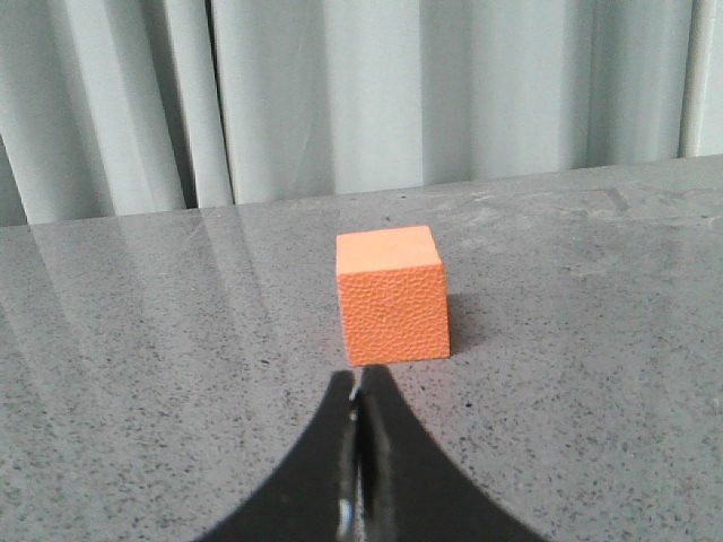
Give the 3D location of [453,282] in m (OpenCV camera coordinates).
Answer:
(0.071, 0.018, 0.410)

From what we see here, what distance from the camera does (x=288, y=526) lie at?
63mm

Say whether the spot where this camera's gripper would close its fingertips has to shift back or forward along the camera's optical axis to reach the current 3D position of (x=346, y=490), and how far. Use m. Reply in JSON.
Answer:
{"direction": "back", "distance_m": 0.045}

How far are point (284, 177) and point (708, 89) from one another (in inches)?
19.13

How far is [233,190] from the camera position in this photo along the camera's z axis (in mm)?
675

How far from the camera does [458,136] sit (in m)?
0.654

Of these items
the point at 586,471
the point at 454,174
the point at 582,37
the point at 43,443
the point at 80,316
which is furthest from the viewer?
the point at 454,174

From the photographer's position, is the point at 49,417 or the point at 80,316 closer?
the point at 49,417

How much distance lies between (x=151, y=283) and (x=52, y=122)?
0.325 meters

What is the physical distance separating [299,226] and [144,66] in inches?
10.11

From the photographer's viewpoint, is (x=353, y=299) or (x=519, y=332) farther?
(x=519, y=332)

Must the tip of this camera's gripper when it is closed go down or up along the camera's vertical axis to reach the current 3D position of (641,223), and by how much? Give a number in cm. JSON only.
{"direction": "up", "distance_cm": 6.2}

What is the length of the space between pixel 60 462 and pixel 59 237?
0.412m

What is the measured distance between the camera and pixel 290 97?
63.5cm

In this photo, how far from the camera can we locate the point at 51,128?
0.664 meters

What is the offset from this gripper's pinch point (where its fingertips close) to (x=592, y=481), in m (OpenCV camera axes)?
(0.092, 0.059, 0.111)

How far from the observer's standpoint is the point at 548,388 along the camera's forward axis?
0.932 feet

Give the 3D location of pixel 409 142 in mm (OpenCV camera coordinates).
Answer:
(60, -134, 645)

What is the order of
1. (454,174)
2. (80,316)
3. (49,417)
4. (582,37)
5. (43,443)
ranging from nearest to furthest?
(43,443), (49,417), (80,316), (582,37), (454,174)

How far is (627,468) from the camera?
23.2 centimetres

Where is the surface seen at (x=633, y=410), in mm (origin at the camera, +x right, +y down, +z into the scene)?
(129, 71, 263)

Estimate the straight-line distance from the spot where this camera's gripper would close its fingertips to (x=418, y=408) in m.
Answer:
0.173

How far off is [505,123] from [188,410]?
0.492 metres

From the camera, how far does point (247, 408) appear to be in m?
0.296

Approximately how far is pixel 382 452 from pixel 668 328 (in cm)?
30.2

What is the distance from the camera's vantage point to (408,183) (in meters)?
0.667

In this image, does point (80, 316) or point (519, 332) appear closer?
point (519, 332)
